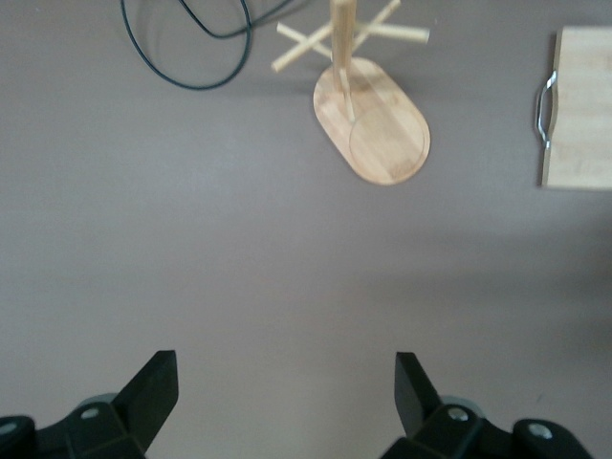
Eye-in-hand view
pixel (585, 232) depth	59.8 centimetres
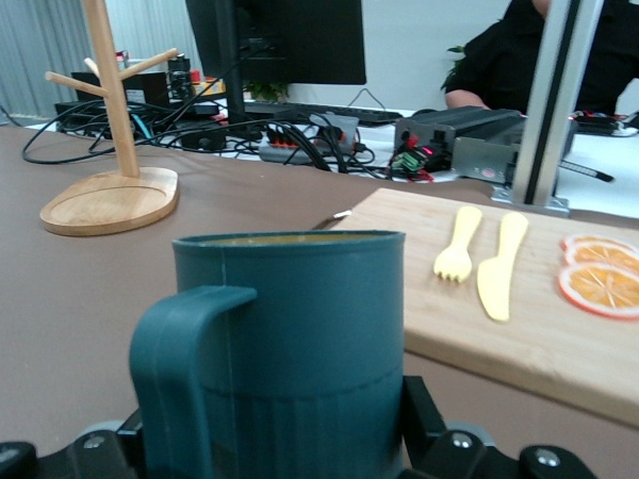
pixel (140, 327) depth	9.0 centimetres
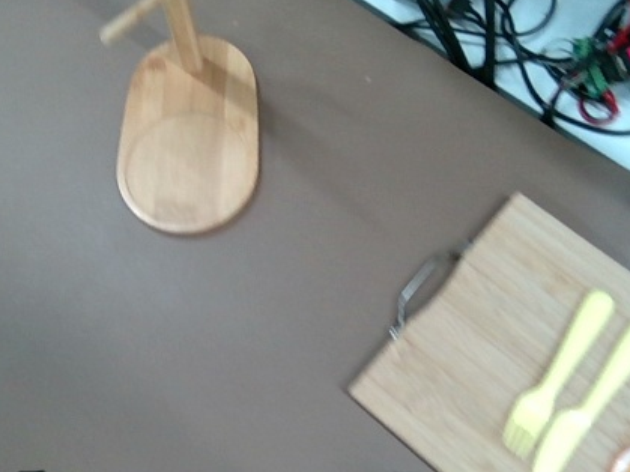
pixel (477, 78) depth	61.8 centimetres
